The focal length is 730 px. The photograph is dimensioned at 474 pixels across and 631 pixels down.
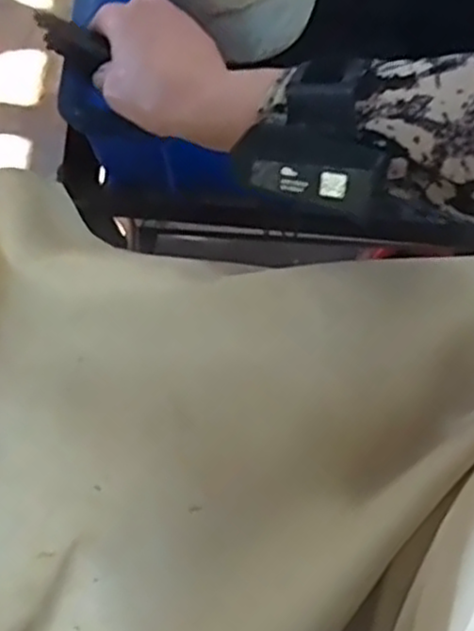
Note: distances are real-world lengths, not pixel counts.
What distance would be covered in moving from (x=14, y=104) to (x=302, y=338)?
1143 millimetres

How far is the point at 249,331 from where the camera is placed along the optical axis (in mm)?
384

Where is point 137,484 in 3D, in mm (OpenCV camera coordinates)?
(-54, 92, 396)

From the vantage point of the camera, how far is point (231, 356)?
1.261 ft

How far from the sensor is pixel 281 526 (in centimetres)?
37.7

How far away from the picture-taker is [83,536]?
0.403 m

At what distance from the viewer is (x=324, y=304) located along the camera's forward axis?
384mm

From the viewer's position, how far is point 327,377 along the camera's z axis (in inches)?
15.04

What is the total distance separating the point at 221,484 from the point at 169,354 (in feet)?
0.241

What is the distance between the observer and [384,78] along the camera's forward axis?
35.1 cm

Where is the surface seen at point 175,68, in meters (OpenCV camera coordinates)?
(-0.034, -0.136, 0.404)

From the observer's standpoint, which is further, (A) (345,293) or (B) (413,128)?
(A) (345,293)

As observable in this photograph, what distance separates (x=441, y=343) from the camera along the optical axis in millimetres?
377

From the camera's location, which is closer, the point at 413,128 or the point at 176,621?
the point at 413,128

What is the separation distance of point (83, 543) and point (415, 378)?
0.661 ft

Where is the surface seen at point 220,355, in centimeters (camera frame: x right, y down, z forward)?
(-0.8, 2.1, 38.4)

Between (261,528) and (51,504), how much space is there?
0.375 feet

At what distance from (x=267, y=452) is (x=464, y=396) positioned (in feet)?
0.342

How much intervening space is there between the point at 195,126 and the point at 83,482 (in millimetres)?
203

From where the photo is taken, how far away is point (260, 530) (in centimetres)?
38.0

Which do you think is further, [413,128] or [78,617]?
[78,617]
